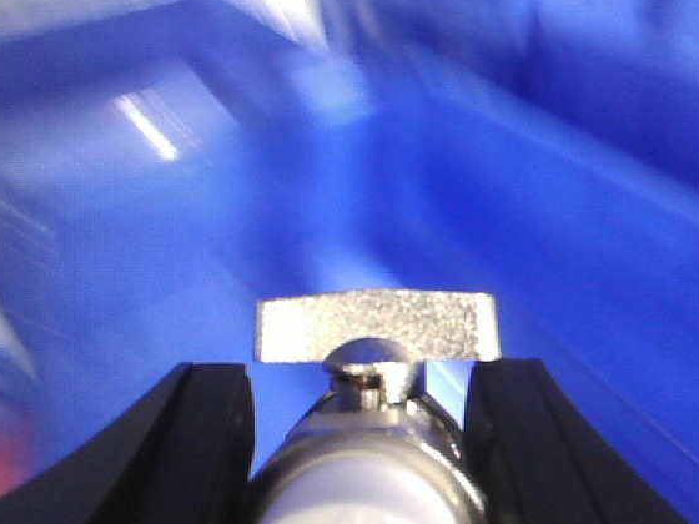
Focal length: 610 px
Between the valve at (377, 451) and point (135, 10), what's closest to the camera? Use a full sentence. Depth-wise, of the valve at (377, 451) and point (135, 10), the nearer is the valve at (377, 451).
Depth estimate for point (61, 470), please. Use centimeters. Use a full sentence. In camera coordinates, point (61, 470) has a depth of 7.8 centimeters.
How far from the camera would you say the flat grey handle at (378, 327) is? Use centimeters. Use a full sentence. The depth of the flat grey handle at (378, 327) is 10.7 centimeters.
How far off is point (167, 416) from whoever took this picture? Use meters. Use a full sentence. The distance from the camera to point (167, 416) is 0.093 meters.
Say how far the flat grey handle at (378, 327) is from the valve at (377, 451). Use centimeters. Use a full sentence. The direct distance between the flat grey handle at (378, 327) and the valve at (377, 451) works out to 2.1 centimeters.
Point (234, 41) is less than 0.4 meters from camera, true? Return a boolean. False
